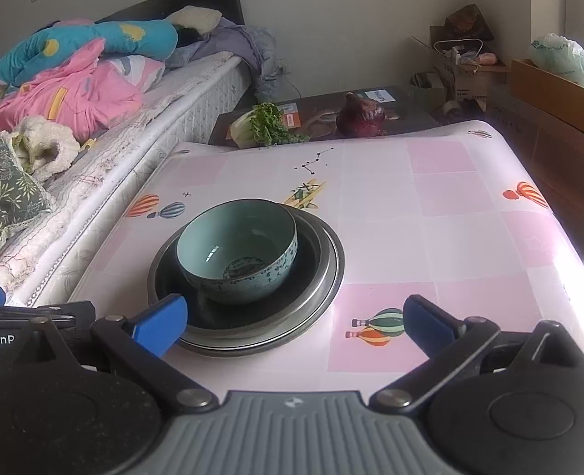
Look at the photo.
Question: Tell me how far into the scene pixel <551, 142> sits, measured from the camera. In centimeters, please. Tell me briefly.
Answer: In camera coordinates, pixel <551, 142> has a depth of 73.4 cm.

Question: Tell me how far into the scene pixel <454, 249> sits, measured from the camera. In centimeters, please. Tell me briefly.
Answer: In camera coordinates, pixel <454, 249> has a depth of 33.8 cm.

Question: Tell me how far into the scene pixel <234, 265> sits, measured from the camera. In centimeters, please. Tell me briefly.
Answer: In camera coordinates, pixel <234, 265> has a depth of 34.8 cm.

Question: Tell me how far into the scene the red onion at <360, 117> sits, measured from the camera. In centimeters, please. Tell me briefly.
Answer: In camera coordinates, the red onion at <360, 117> has a depth of 62.3 cm.

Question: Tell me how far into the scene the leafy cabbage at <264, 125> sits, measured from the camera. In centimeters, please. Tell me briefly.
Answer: In camera coordinates, the leafy cabbage at <264, 125> has a depth of 64.9 cm.

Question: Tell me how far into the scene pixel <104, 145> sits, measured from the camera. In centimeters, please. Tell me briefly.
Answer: In camera coordinates, pixel <104, 145> has a depth of 66.0 cm.

